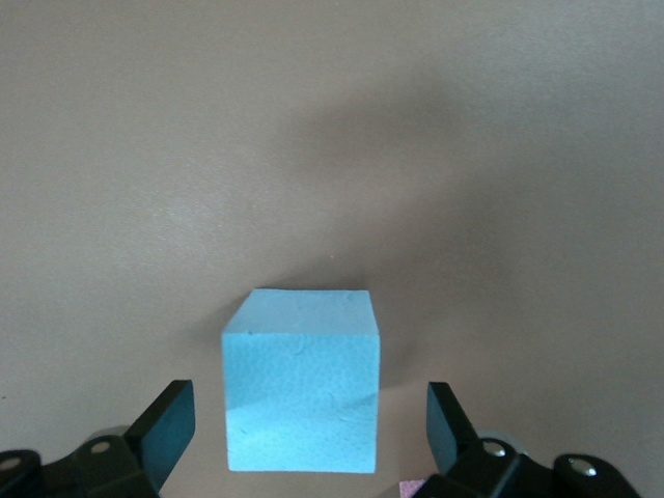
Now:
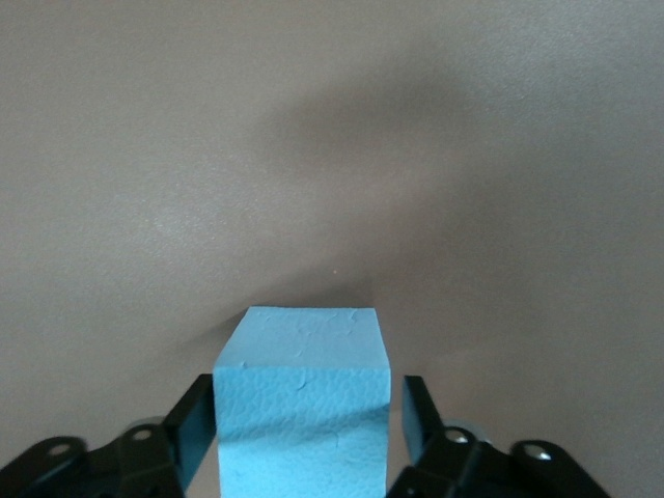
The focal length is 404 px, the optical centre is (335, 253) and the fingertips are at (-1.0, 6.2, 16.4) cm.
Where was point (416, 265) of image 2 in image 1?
[406, 251]
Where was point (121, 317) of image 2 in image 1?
[136, 299]
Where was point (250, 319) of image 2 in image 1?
[254, 298]
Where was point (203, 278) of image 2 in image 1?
[212, 262]
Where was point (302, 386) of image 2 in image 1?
[301, 351]
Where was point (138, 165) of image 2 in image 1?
[153, 159]
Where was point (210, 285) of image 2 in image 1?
[217, 269]
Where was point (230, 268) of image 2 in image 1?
[236, 253]
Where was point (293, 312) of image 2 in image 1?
[293, 294]
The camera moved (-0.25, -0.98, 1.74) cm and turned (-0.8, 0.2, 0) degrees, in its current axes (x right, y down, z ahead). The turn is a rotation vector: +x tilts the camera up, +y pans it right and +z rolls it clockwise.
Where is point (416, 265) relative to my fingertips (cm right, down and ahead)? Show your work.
In image 1: (406, 251)
Lens distortion: small
Without the rotation = (406, 251) rotated by (0.8, -0.2, 0) degrees = (405, 245)
Disparity in y = 245 - 265 = -20 px
Pixels from centre = 245 - 253 = -8 px
Depth = (focal length · move down - pixels from centre · move ahead) / disparity = (404 · (-0.98) - (-8) · 1.74) / (-20) = (-395.92 - (-13.92)) / (-20) = -382 / (-20) = 19.1 cm
Right of the camera = (x - centre x) · depth / focal length = (416 - 335) · 19.1 / 404 = 3.8 cm
Down from the camera = (y - centre y) · depth / focal length = (265 - 253) · 19.1 / 404 = 0.6 cm
Offset = (right, down, depth) - fingertips = (3.8, 0.6, 19.1) - (-1.0, 6.2, 16.4) = (4.8, -5.6, 2.7) cm
Between the fingers? no
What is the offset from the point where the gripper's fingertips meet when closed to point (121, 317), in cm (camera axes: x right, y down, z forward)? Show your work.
In image 1: (136, 299)
Lens distortion: small
Without the rotation = (136, 299) rotated by (0.8, -0.2, 0) degrees = (135, 293)
Disparity in y = 293 - 317 = -24 px
Pixels from centre = 293 - 253 = 40 px
Depth = (focal length · move down - pixels from centre · move ahead) / disparity = (404 · (-0.98) - 40 · 1.74) / (-24) = (-395.92 - 69.6) / (-24) = -465.52 / (-24) = 19.4 cm
Right of the camera = (x - centre x) · depth / focal length = (121 - 335) · 19.4 / 404 = -10.3 cm
Down from the camera = (y - centre y) · depth / focal length = (317 - 253) · 19.4 / 404 = 3.1 cm
Offset = (right, down, depth) - fingertips = (-10.3, 3.1, 19.4) - (-1.0, 6.2, 16.4) = (-9.3, -3.1, 3.0) cm
Between the fingers? no
